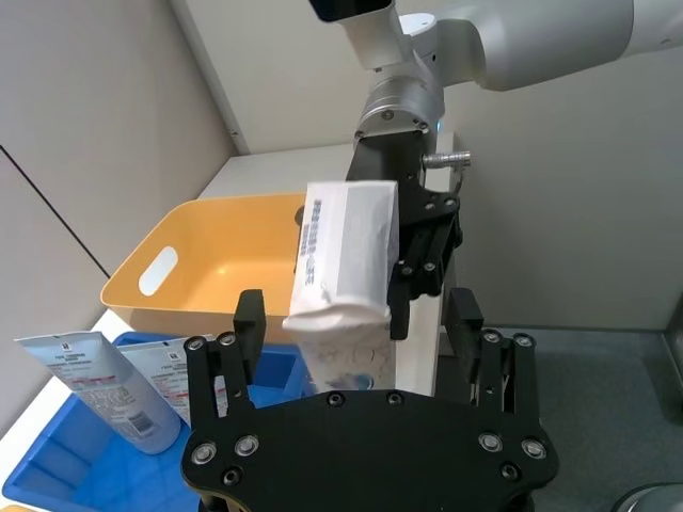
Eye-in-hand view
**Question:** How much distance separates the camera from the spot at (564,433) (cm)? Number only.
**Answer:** 92.8

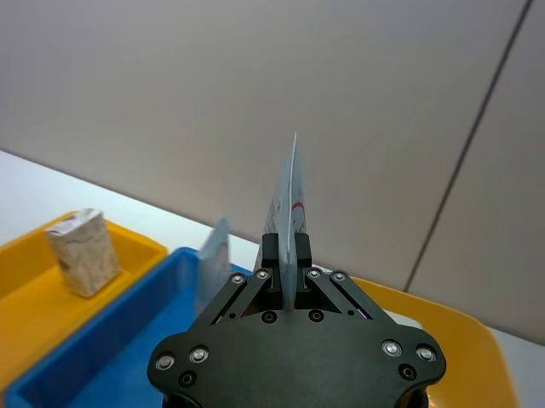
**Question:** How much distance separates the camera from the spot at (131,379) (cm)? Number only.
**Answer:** 35.0

